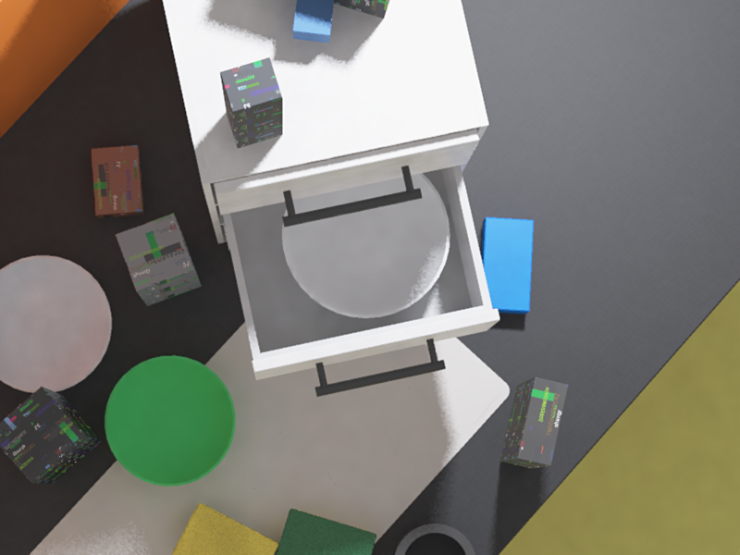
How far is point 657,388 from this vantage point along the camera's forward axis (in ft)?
10.807

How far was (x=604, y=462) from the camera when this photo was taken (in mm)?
3279

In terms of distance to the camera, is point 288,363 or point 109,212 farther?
point 109,212

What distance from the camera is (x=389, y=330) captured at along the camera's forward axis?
2.191 metres

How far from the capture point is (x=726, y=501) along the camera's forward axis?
3.280 metres

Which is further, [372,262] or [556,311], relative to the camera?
[556,311]

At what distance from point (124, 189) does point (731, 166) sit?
73.0 centimetres

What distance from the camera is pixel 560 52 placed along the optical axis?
8.269 ft

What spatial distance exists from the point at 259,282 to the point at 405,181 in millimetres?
287

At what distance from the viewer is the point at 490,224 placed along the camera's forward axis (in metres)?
2.459

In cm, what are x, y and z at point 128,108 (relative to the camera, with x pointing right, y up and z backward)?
(-29.0, 20.3, -249.2)

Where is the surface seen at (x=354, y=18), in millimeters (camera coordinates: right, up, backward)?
(-15, 252, -2026)

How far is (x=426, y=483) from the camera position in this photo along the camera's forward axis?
8.067ft

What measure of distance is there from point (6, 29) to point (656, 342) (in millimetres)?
862

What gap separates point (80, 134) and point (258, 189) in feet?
1.700

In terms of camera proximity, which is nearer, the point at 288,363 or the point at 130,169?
the point at 288,363

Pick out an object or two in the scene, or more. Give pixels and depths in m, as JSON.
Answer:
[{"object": "box", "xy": [117, 181], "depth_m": 2.456}, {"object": "bowl", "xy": [50, 324], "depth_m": 2.458}]

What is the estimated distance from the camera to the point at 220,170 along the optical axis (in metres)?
2.005
